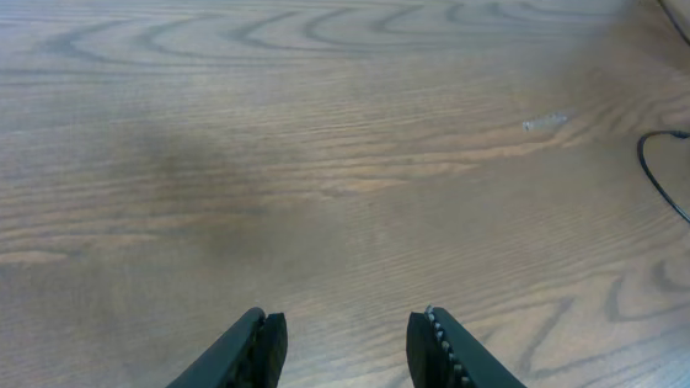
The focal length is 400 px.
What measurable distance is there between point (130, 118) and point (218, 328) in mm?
241

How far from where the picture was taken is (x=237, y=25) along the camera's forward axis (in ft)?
1.699

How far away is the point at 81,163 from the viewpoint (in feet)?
1.285

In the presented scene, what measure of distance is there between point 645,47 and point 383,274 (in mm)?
688

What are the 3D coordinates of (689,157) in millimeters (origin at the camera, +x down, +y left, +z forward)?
(-57, -528, 600)

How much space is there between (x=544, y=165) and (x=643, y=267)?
0.171 meters

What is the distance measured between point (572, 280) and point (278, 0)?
20.56 inches

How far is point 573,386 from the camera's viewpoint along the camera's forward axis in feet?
1.315

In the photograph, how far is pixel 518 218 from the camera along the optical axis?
47.9 cm

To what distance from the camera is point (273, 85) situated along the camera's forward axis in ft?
1.597

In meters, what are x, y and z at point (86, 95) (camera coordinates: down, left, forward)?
(-0.106, 0.277, 0.426)

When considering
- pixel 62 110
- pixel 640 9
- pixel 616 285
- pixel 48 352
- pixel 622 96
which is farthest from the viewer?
pixel 640 9

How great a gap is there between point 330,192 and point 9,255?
11.53 inches

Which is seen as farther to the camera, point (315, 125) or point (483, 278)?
point (315, 125)

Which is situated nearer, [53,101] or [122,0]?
[53,101]

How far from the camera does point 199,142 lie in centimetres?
43.0

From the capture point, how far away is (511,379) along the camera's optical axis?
0.207ft

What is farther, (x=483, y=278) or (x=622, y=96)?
(x=622, y=96)

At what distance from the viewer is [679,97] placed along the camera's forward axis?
0.664 m

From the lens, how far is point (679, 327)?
1.509ft

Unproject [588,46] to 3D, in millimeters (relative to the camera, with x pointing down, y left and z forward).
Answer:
(-254, -418, 673)

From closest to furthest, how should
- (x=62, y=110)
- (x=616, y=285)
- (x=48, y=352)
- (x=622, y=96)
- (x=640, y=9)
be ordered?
(x=48, y=352) < (x=62, y=110) < (x=616, y=285) < (x=622, y=96) < (x=640, y=9)

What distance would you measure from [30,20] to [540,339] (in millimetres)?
664
